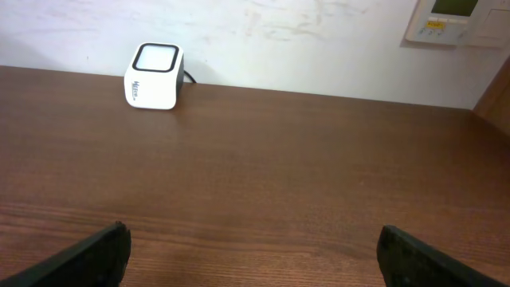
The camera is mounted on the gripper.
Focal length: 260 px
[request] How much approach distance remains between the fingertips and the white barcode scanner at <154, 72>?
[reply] About 39.4 cm.
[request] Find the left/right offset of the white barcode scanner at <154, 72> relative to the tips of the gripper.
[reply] Looks like 17.6 cm left.
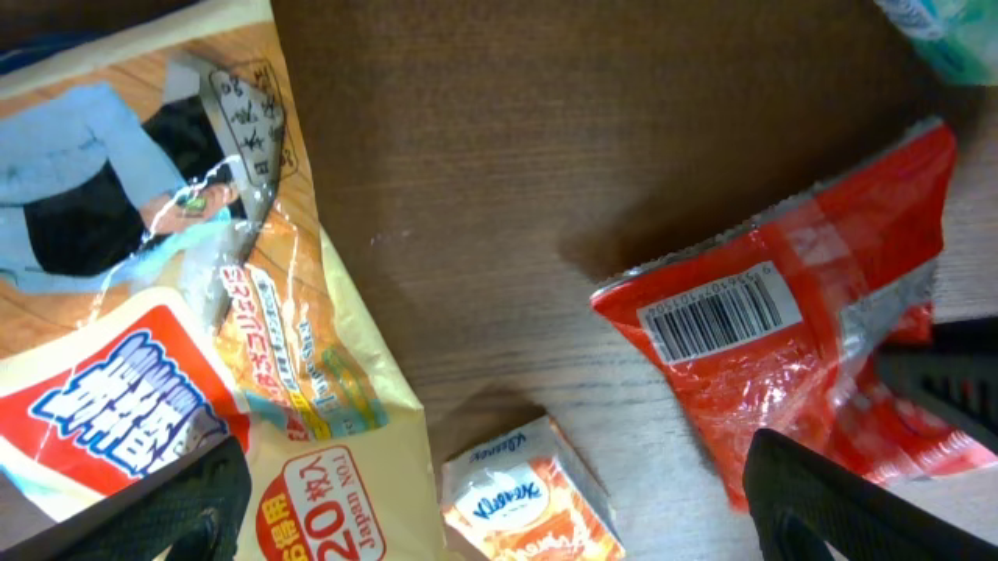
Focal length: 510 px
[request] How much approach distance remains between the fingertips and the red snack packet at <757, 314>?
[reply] About 7.3 cm.
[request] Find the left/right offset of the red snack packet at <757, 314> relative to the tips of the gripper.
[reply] Looks like 8.4 cm right.
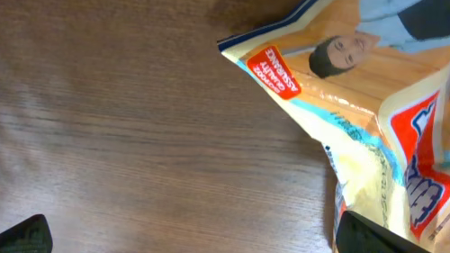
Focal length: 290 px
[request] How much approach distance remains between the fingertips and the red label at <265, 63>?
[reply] About 7.2 cm.
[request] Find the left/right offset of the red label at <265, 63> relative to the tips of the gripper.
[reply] Looks like 3.5 cm right.
